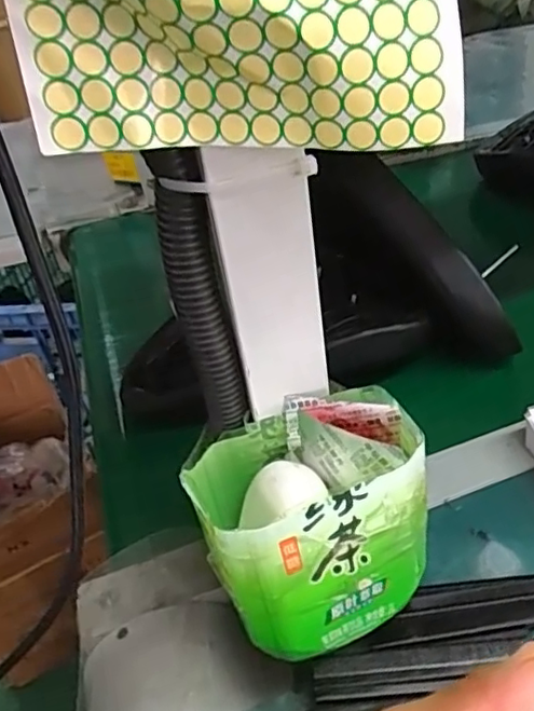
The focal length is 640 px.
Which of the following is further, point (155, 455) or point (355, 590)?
point (155, 455)

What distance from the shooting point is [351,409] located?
0.310 metres

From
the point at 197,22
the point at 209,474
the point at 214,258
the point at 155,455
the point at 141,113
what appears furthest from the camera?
the point at 155,455

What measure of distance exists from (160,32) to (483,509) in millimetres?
339

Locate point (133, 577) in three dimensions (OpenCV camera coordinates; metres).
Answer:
(-0.080, 0.136, 0.412)

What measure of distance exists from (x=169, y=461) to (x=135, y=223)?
33.7 cm

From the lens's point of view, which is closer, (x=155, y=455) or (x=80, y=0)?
(x=80, y=0)

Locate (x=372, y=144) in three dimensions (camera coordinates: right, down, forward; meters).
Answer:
(0.036, -0.072, 0.214)

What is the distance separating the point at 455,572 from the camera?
0.375 m

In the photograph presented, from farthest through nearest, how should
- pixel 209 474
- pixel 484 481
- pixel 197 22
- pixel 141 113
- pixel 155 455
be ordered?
pixel 155 455, pixel 484 481, pixel 209 474, pixel 141 113, pixel 197 22

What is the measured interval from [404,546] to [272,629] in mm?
71

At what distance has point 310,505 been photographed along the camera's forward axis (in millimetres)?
270

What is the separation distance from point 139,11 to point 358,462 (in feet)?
0.653

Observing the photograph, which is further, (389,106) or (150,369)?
(150,369)

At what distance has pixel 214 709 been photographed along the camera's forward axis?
1.117ft

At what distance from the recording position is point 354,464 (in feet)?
0.973

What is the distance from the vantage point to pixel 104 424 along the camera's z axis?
0.829 meters

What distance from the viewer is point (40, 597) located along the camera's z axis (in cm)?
108.3

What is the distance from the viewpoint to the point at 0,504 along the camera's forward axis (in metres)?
1.284

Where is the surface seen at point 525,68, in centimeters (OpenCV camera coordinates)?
(62.9, -69.8, 146.8)

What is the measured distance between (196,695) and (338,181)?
1.139 ft

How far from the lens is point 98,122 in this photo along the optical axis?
22.0 cm

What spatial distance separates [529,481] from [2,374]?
110.5cm
